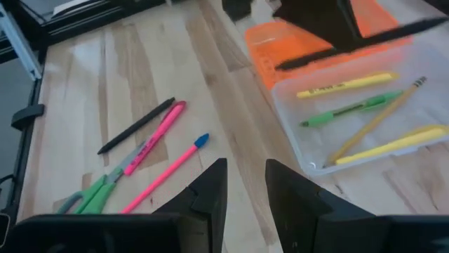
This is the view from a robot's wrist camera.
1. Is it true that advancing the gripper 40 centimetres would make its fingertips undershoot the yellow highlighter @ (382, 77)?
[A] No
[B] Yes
A
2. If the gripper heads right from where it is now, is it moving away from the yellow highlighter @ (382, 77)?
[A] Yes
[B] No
B
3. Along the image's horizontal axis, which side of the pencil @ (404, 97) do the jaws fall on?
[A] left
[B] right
A
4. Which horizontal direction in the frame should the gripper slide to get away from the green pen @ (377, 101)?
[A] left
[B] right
A
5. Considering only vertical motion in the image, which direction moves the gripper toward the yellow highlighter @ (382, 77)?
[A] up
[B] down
A
